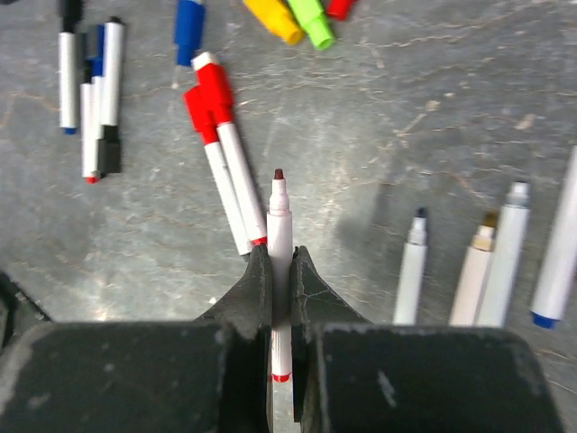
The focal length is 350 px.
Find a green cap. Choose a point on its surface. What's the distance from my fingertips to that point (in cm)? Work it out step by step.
Where the fingertips would meet: at (284, 257), depth ~ 14.9 cm
Green cap: at (319, 32), depth ~ 16.4 cm
Forward = object depth - fingertip depth = 16.4 - 14.9 = 1.5 cm
Right of the fingertips ~ 1.6 cm
Down from the fingertips ~ -10.4 cm
Straight-line distance = sqrt(forward**2 + right**2 + down**2) = sqrt(1.5**2 + 1.6**2 + (-10.4)**2) = 10.6 cm
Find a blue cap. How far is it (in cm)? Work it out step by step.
Position in the image: (189, 17)
Edges: (174, 31), (201, 34)
Span in pixels = sqrt((201 - 174)**2 + (34 - 31)**2) = 27 px
Real span ~ 1.5 cm
Distance from the camera = focal length * real span / span in pixels = 350 * 1.5 / 27 = 19.4 cm
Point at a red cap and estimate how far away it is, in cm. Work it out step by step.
Position in the image: (203, 124)
Edges: (189, 90), (211, 143)
Span in pixels = sqrt((211 - 189)**2 + (143 - 90)**2) = 57 px
Real span ~ 3.3 cm
Distance from the camera = focal length * real span / span in pixels = 350 * 3.3 / 57 = 20.3 cm
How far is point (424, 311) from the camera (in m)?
0.166
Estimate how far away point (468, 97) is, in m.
0.148
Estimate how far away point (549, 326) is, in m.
0.137
